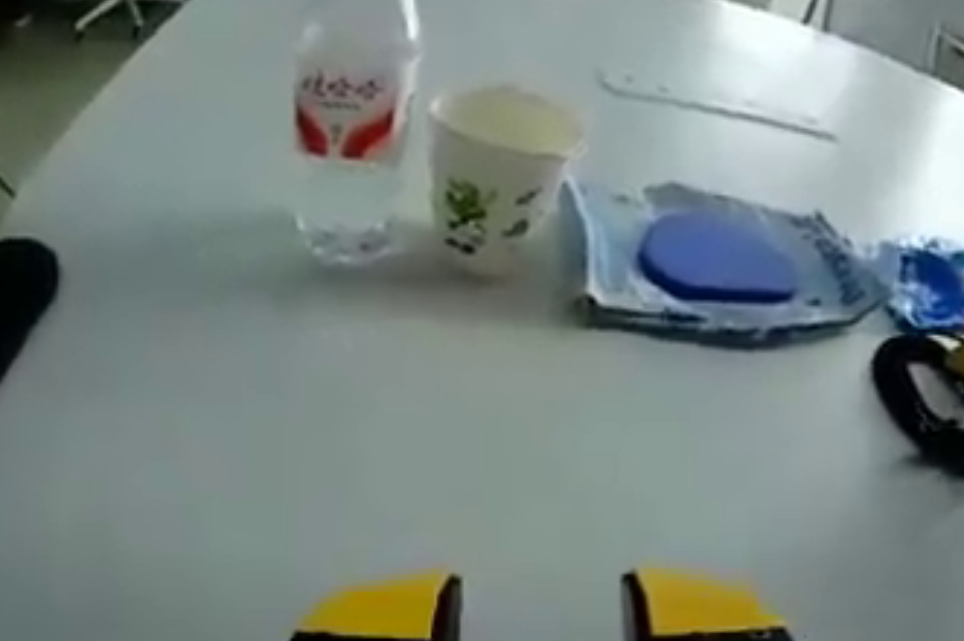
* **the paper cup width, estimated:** 60 millimeters
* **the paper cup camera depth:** 265 millimeters
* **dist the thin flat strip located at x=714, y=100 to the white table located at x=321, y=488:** 538 millimeters
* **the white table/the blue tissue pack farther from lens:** the blue tissue pack
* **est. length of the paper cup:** 94 millimeters
